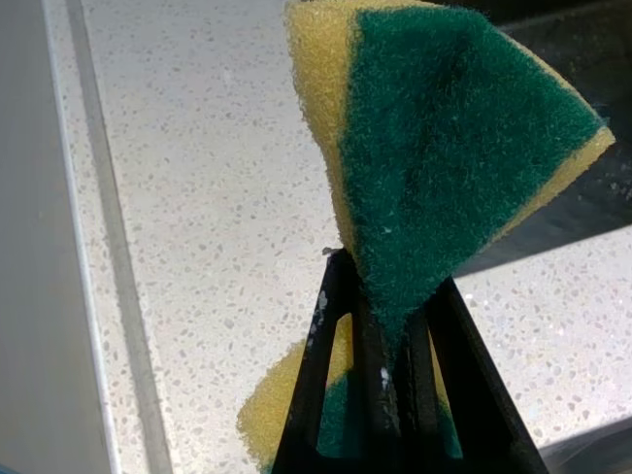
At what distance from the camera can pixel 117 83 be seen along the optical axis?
1.424 ft

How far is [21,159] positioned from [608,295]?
0.987ft

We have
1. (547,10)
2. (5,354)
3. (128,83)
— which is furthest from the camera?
(547,10)

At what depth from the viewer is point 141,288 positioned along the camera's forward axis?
35.5cm

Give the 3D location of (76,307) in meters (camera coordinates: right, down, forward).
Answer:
(-0.109, 0.032, 0.285)

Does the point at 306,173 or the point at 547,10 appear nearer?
the point at 306,173

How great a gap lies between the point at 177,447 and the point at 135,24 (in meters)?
0.305

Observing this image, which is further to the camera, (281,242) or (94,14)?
(94,14)

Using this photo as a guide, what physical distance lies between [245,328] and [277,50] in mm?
211

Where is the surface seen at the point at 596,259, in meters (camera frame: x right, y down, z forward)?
(0.158, 0.013, 0.353)

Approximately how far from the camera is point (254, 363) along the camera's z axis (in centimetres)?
33.1

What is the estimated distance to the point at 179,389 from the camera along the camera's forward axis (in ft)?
1.063

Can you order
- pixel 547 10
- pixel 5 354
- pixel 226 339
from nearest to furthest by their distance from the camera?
pixel 5 354 < pixel 226 339 < pixel 547 10

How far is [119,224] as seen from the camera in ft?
1.200

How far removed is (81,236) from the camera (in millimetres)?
322

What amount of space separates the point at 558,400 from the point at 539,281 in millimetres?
69

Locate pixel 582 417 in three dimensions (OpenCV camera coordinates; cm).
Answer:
(13.2, 9.0, 30.5)

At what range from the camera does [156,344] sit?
1.109 feet

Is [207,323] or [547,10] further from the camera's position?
[547,10]

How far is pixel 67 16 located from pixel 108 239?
0.537 feet

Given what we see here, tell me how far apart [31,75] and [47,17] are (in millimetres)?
89

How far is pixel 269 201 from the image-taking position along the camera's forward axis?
0.385 m

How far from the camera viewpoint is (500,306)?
34.1 centimetres
